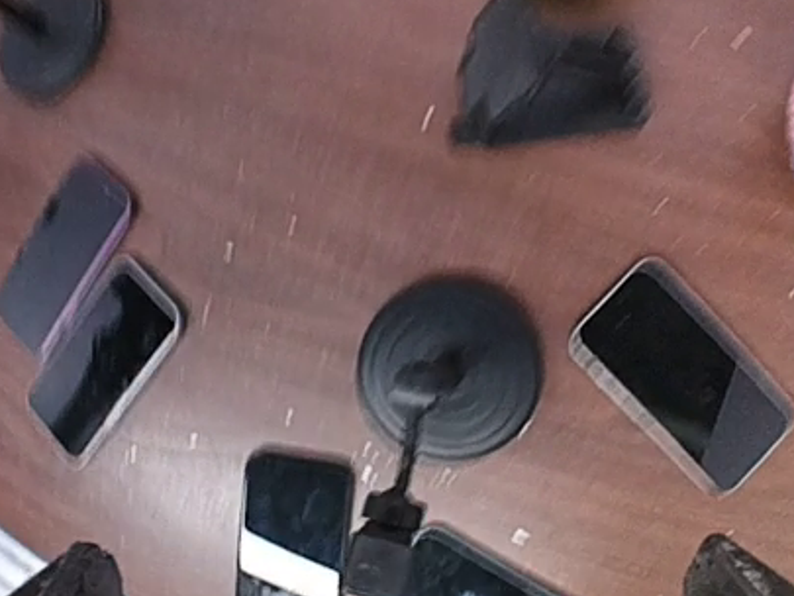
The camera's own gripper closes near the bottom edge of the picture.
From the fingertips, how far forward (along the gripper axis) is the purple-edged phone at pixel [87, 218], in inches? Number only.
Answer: 14.3
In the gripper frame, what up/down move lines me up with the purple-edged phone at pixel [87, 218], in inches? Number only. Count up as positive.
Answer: -3.5
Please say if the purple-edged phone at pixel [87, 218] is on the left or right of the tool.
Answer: left
